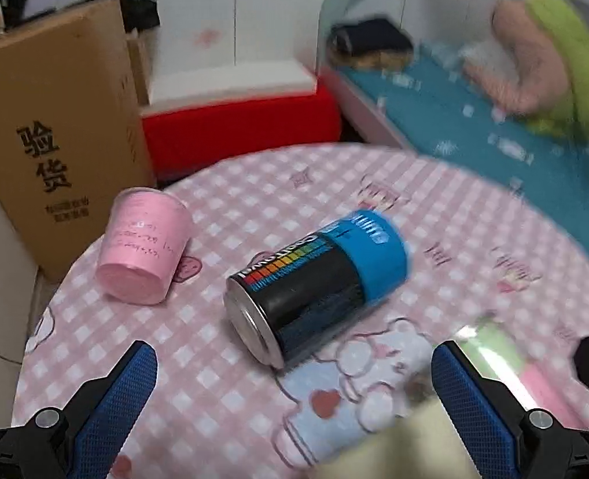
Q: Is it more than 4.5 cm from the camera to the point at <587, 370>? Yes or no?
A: yes
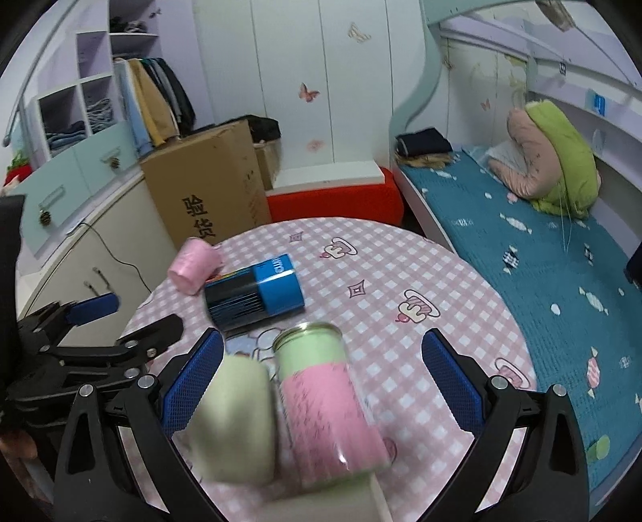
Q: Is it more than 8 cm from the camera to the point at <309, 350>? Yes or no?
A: yes
